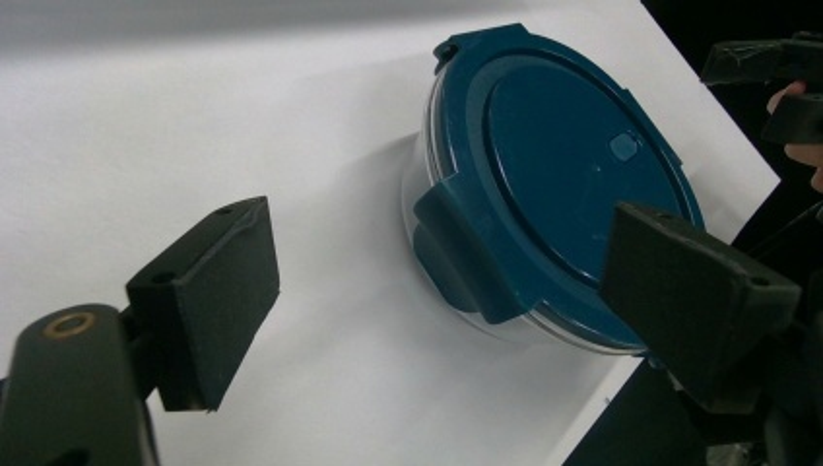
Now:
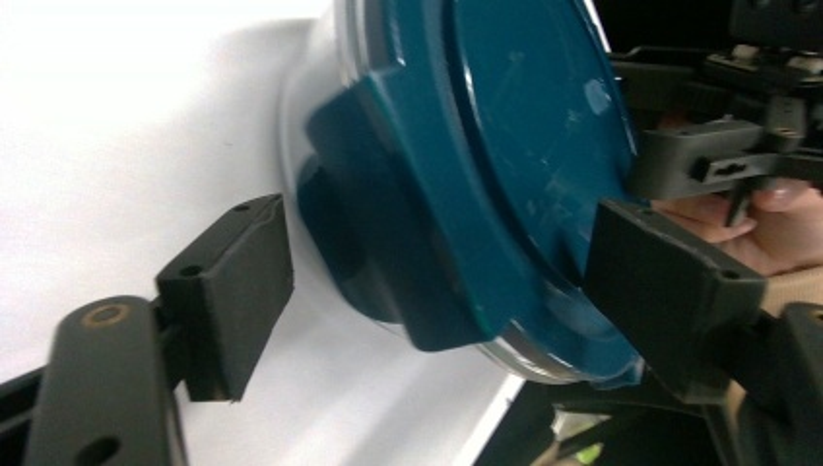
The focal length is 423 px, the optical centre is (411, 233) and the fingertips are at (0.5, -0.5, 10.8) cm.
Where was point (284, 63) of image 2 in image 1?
[400, 167]
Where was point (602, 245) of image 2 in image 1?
[619, 247]
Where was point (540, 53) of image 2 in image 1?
[561, 133]
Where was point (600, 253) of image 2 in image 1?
[617, 259]
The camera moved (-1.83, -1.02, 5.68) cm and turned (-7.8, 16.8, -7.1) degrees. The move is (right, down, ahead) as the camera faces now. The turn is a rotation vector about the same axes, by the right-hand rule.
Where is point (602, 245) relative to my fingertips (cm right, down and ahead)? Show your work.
In image 1: (619, 247)
Lens distortion: small
Without the rotation = (619, 247) rotated by (7.8, -16.8, 7.1) degrees = (482, 206)
Parallax in x = 482 − 602 = -120 px
Pixels from centre = 482 − 411 = 71 px
Depth = (focal length × move right − pixels from centre × move ahead) / parallax = (423 × (-1.83) − 71 × 5.68) / (-120) = (-774.09 − 403.28) / (-120) = -1177.37 / (-120) = 9.8 cm
Right of the camera = (x − centre x) × depth / focal length = (602 − 411) × 9.8 / 423 = 4.4 cm
Down from the camera = (y − centre y) × depth / focal length = (245 − 233) × 9.8 / 423 = 0.3 cm
From the fingertips = (right, down, depth) − fingertips = (4.4, 0.3, 9.8) − (0.5, -0.5, 10.8) = (3.9, 0.8, -1.0) cm
Would closing now pinch that exact spot? maybe
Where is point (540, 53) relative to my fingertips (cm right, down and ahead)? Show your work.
In image 1: (561, 133)
Lens distortion: small
Without the rotation = (561, 133) rotated by (7.8, -16.8, 7.1) degrees = (449, 90)
Parallax in x = 449 − 540 = -91 px
Pixels from centre = 449 − 411 = 38 px
Depth = (focal length × move right − pixels from centre × move ahead) / parallax = (423 × (-1.83) − 38 × 5.68) / (-91) = (-774.09 − 215.84) / (-91) = -989.93 / (-91) = 10.9 cm
Right of the camera = (x − centre x) × depth / focal length = (540 − 411) × 10.9 / 423 = 3.3 cm
Down from the camera = (y − centre y) × depth / focal length = (53 − 233) × 10.9 / 423 = -4.6 cm
From the fingertips = (right, down, depth) − fingertips = (3.3, -4.6, 10.9) − (0.5, -0.5, 10.8) = (2.8, -4.1, 0.1) cm
Would closing now pinch that exact spot? no
